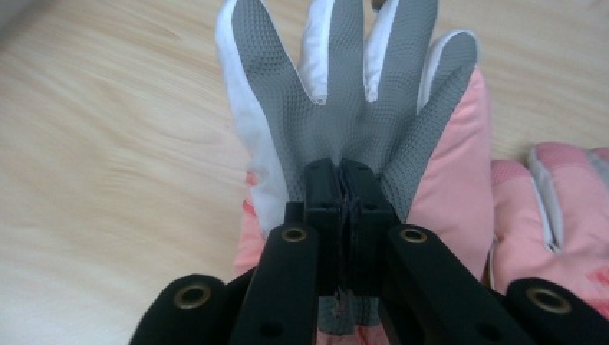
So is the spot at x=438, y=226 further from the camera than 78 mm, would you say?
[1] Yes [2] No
[1]
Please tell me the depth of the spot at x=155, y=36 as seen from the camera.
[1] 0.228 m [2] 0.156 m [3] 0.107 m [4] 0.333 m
[1]
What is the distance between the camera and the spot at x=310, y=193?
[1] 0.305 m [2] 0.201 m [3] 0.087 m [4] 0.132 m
[3]
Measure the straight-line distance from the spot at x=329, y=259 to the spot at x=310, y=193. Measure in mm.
18 mm
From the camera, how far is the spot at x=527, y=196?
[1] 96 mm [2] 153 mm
[2]
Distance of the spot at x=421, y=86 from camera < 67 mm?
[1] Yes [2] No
[2]
